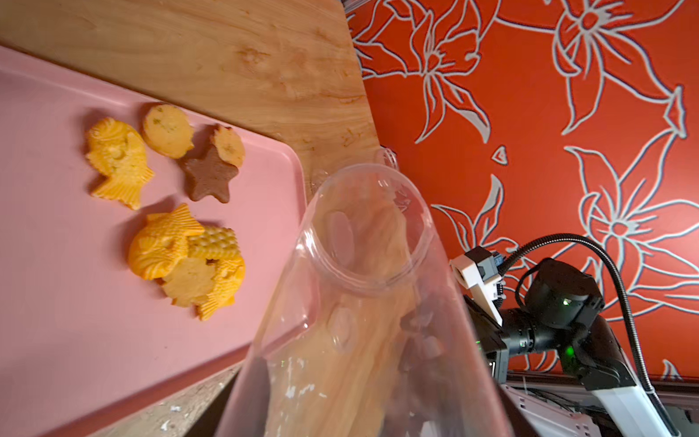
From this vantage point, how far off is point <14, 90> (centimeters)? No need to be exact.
Close to 19 cm.
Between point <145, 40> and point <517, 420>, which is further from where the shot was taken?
Point <145, 40> is the farther one.
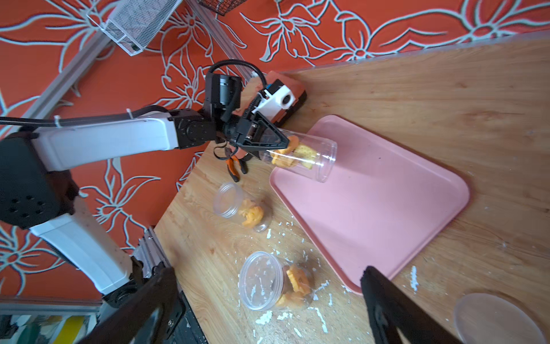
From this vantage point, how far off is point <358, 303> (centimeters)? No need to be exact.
Close to 28 cm.
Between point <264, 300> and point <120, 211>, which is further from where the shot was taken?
Point <120, 211> is the farther one.
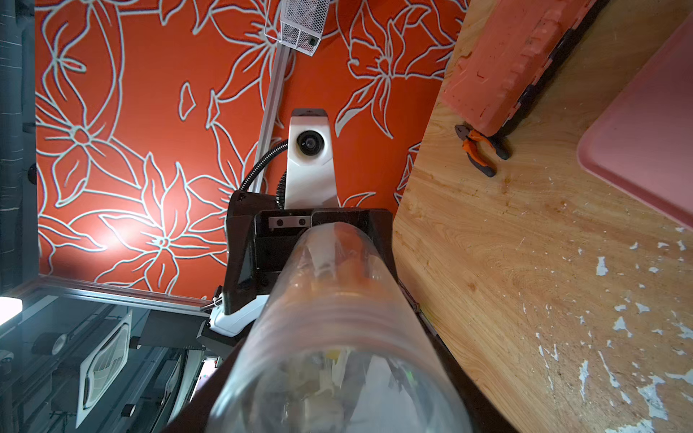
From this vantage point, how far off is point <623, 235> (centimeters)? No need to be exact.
Close to 25 cm.
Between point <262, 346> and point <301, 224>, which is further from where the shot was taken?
Point <301, 224> is the farther one.
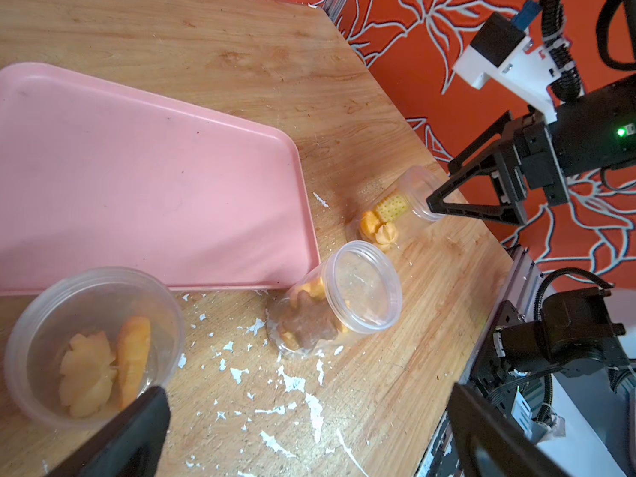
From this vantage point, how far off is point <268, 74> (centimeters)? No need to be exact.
Close to 48 cm.
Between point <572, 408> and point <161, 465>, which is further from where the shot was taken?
Point <572, 408> is the farther one.
